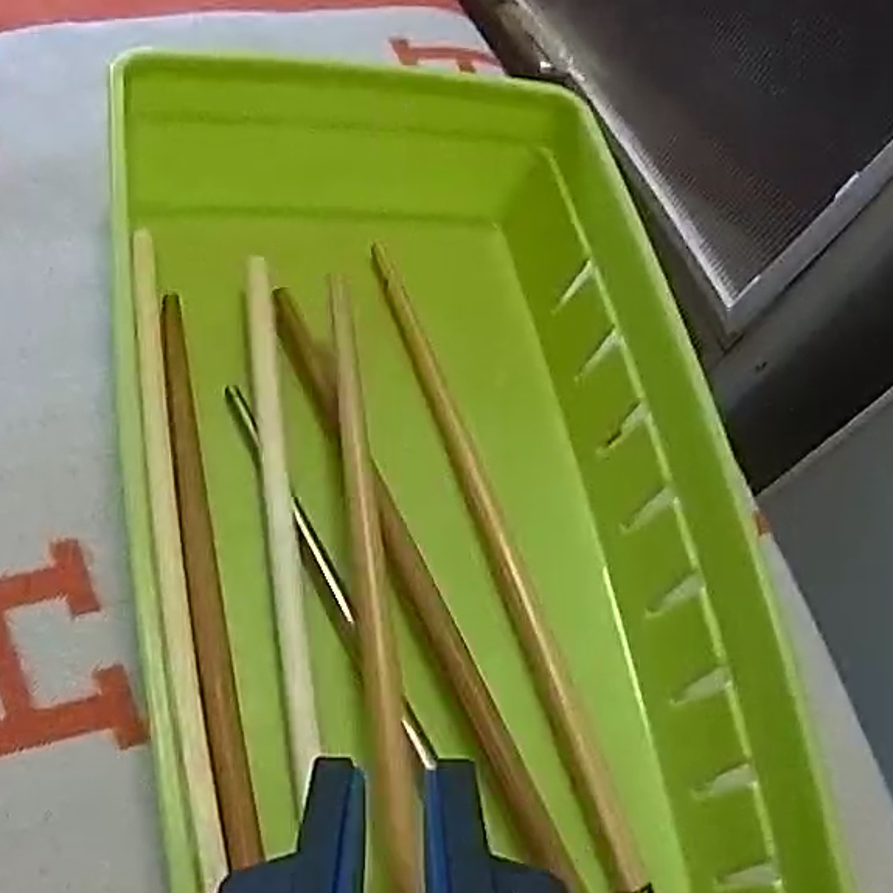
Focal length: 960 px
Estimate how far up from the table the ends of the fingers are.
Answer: ~2.2 inches
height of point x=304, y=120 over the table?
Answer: ~1.3 inches
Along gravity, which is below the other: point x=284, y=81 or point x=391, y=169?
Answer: Point x=391, y=169
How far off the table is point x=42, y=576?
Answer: ~0.0 inches
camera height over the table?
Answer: ~7.2 inches
